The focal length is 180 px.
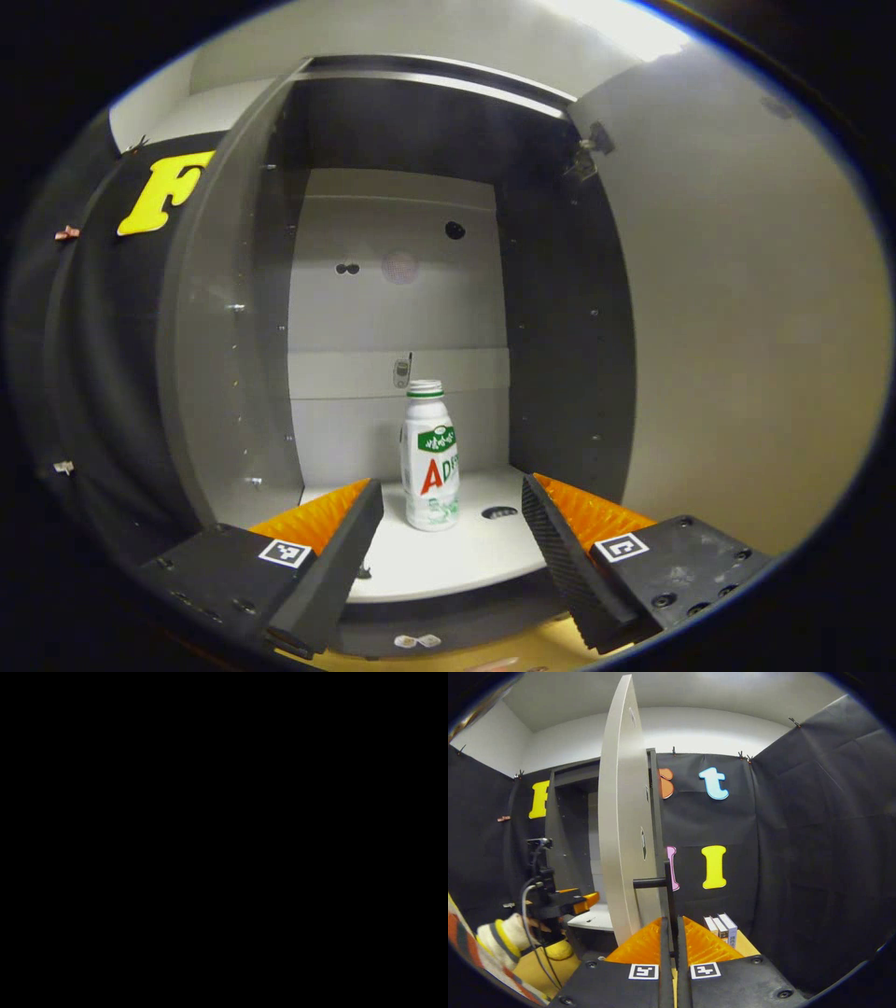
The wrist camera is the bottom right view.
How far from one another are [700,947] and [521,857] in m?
1.224

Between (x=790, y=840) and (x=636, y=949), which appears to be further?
(x=790, y=840)

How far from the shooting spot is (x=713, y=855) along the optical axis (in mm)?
910

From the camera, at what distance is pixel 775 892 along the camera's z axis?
771 millimetres

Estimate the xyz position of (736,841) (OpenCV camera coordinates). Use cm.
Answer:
(36.6, 0.9, 92.3)

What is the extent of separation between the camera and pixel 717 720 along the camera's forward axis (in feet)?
4.111

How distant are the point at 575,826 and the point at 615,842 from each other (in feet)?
1.643

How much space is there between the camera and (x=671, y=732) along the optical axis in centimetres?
116.5

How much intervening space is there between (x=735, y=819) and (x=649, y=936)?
3.107 ft

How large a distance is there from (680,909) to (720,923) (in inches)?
15.41

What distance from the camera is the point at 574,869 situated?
0.476 m

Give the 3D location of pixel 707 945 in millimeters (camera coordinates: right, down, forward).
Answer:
(22, 74, 87)

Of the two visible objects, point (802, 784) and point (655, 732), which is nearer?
point (802, 784)

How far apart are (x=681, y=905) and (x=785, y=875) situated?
58.0 cm

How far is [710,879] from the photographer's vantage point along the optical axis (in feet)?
2.936

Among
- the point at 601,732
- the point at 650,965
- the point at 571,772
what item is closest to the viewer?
the point at 650,965

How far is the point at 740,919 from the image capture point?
2.877ft

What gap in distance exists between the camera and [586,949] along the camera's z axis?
0.395 m

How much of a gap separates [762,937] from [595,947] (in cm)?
91.7

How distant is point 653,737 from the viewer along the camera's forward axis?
114.7 cm

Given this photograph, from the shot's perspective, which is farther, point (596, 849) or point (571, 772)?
point (596, 849)

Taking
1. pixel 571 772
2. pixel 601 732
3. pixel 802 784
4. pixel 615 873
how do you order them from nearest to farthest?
pixel 615 873 < pixel 571 772 < pixel 802 784 < pixel 601 732

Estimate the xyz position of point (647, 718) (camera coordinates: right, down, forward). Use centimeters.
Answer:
(-21.7, -126.0, 120.0)
